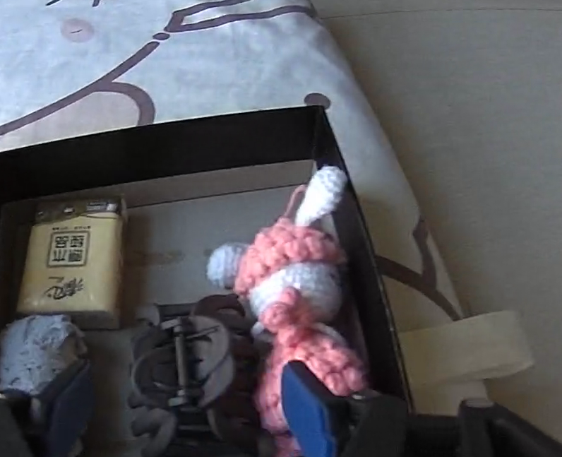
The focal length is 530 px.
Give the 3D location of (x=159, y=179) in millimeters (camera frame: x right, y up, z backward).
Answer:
(-70, 28, -298)

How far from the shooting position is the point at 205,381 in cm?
21.3

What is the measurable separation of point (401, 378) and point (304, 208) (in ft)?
0.30

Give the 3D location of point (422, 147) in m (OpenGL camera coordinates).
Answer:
(0.162, 0.091, -0.578)

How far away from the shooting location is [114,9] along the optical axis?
438 millimetres

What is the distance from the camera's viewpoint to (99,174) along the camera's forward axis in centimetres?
28.2

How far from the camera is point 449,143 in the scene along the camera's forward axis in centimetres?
58.5

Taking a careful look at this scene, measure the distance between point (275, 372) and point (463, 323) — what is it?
0.12m

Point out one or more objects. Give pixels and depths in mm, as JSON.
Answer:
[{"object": "tan packet", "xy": [75, 261], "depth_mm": 261}, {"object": "pink crochet rabbit", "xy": [292, 275], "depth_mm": 236}]

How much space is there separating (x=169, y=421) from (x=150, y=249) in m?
0.12

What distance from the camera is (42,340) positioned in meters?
0.23

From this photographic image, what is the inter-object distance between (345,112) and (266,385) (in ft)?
0.73

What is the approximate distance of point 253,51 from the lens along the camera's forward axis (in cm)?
40.1

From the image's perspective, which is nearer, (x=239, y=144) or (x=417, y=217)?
(x=239, y=144)

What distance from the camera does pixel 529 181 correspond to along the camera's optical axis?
56.2cm

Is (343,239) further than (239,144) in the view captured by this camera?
No

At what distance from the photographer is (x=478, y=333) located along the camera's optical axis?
10.79 inches

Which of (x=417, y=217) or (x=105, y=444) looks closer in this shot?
(x=105, y=444)
